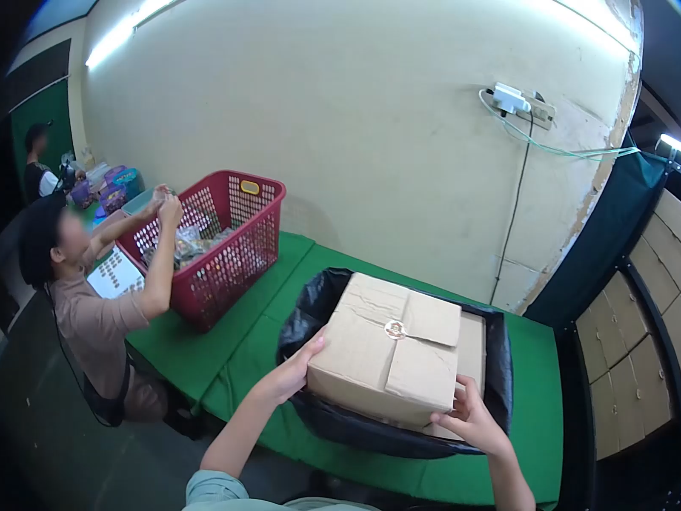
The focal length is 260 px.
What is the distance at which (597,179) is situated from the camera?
19.85 inches

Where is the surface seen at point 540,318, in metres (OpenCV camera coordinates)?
(0.903, 0.288, 0.903)

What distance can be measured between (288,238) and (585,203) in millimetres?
1214

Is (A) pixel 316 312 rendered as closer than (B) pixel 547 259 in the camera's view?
Yes

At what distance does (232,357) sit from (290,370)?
1.675ft

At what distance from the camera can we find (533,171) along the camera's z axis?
60.4cm

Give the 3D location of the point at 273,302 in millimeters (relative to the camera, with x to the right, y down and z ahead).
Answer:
(-240, 166, 897)

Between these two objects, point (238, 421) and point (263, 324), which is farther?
point (263, 324)

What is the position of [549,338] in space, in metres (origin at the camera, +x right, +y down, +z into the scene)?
(0.913, 0.369, 0.836)

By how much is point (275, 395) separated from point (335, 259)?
0.826m

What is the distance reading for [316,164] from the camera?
3.108ft

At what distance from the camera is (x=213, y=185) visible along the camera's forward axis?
3.317ft

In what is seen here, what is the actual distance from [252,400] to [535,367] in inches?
41.36

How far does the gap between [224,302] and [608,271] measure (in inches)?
55.14

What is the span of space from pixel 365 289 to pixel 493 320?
0.344 m

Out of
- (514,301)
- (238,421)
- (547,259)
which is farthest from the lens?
(514,301)

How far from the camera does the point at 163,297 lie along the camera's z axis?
0.461 meters

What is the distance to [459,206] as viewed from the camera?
31.66 inches

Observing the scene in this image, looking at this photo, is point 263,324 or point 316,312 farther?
point 263,324

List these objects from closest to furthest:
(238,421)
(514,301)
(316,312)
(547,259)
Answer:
(238,421) → (316,312) → (547,259) → (514,301)

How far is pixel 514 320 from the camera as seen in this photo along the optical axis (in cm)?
94.9

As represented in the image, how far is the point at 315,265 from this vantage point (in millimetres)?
1069

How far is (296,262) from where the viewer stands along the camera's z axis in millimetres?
1064
